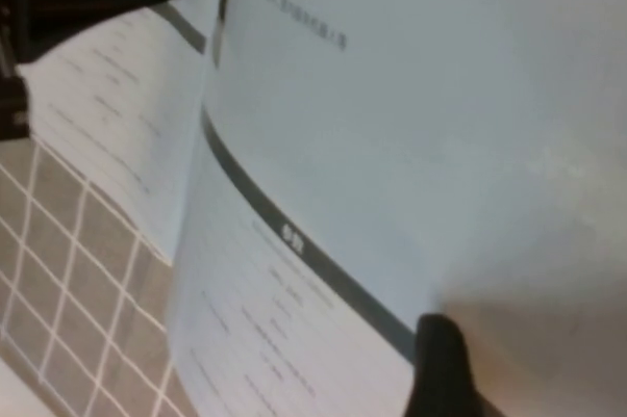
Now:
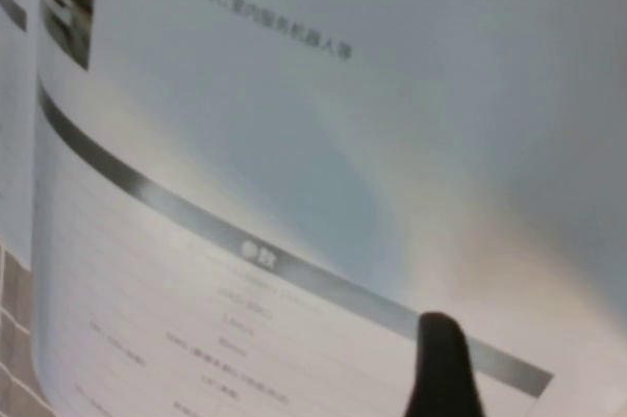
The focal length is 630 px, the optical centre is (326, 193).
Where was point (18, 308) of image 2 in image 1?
[142, 294]
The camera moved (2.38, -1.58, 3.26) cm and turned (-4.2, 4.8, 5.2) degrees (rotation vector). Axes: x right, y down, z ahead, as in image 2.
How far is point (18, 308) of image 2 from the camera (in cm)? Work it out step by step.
In image 1: (142, 294)
Lens distortion: small
Corrected for the turn = (142, 294) rotated by (4.2, -4.8, -5.2) degrees = (94, 268)
Disparity in x = 94 - 18 = 76 px
Pixels from centre = 94 - 326 = -232 px
Depth = (focal length · move right - pixels from centre · move ahead) / disparity = (630 · 2.38 - (-232) · 3.26) / 76 = (1499.4 - (-756.32)) / 76 = 2255.72 / 76 = 29.7 cm
